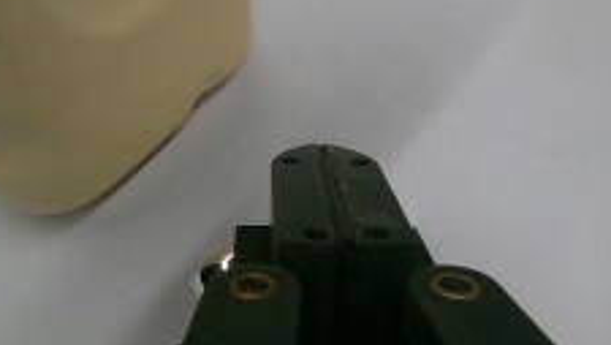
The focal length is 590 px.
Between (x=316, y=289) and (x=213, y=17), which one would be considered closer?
(x=316, y=289)

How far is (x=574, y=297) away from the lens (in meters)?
0.130

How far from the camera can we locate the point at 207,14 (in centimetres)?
13.0

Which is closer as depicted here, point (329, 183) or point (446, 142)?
point (329, 183)

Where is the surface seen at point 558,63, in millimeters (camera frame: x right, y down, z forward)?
(68, -29, 164)

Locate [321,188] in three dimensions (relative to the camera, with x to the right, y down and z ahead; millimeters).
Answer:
(3, 3, 97)

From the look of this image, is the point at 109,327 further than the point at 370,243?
Yes

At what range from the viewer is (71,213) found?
13.9 centimetres

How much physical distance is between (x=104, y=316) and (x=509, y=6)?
138mm

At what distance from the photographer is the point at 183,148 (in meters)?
0.149

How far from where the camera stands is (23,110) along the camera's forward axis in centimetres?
10.3

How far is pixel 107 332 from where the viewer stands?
0.125 metres

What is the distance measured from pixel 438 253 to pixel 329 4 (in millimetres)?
82

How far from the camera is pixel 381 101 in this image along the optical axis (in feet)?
0.513

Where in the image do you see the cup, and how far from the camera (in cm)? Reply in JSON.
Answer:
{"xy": [17, 33], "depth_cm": 9.2}

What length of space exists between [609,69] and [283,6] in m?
0.091

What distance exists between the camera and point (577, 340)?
125 mm

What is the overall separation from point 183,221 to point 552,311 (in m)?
0.085
